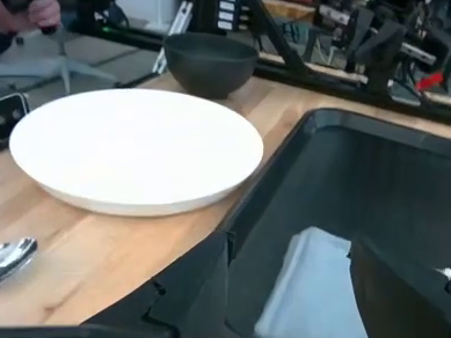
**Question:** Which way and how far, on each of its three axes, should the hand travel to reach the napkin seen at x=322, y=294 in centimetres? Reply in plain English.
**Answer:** It needs 3.8cm right, 12.9cm down and 15.6cm forward.

